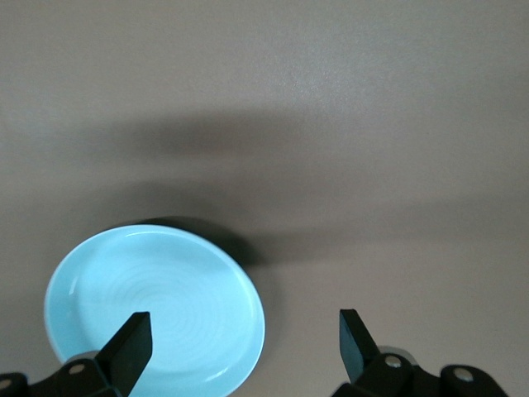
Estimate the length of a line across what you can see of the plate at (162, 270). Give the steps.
Real size ≈ 18.6 cm
Edges: (45, 310), (262, 310)
Size in the image = 262 − 45 = 217 px
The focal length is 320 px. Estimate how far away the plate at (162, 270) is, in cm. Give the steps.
Depth = focal length × real size / size in the image = 320 × 18.6 / 217 = 27.4 cm
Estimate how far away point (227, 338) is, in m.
0.29
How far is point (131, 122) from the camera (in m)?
0.24
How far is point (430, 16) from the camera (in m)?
0.22
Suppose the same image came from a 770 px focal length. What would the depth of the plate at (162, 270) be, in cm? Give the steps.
Depth = focal length × real size / size in the image = 770 × 18.6 / 217 = 66.0 cm
